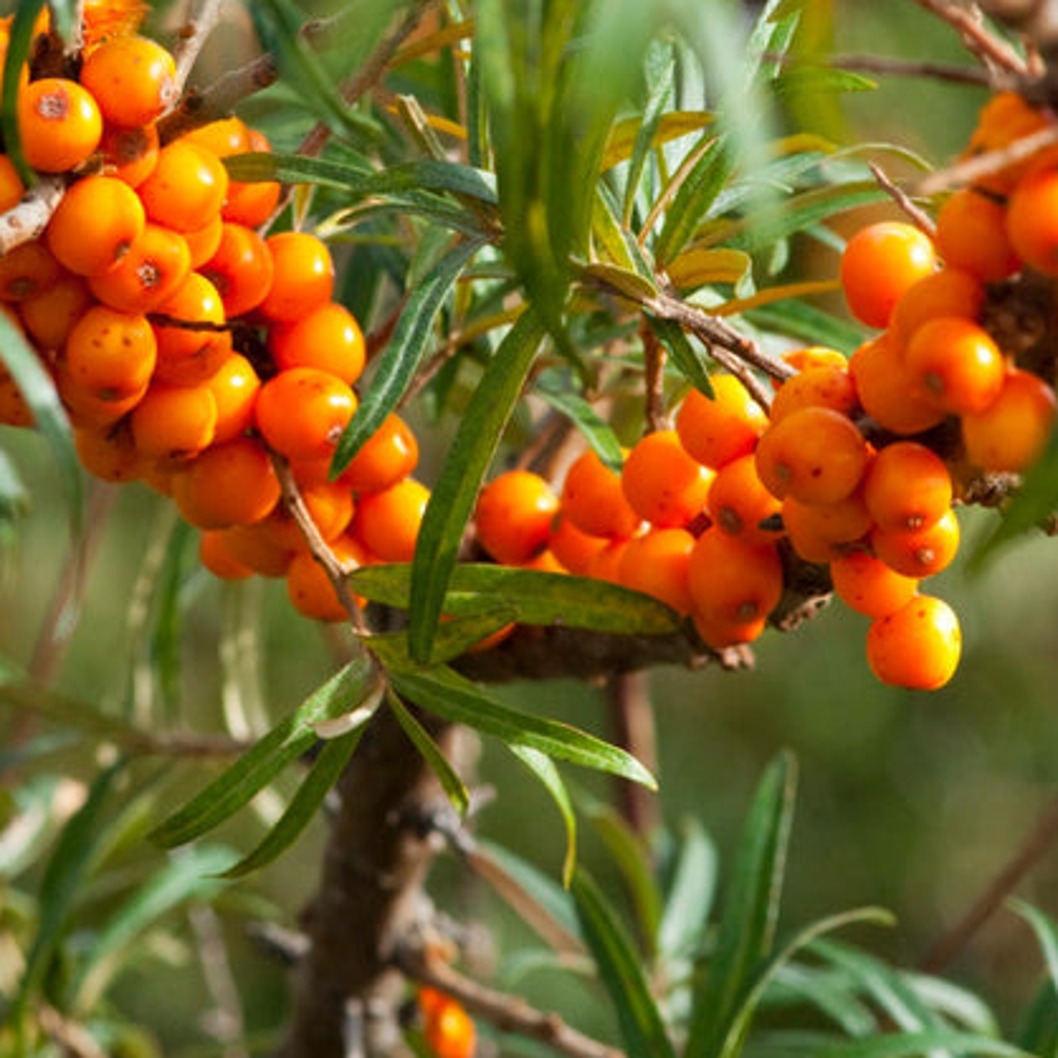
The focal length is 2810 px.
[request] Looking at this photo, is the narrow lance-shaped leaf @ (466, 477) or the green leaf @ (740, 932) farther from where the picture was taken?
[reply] green leaf
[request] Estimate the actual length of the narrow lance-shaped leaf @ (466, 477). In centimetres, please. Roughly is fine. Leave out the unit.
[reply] 3
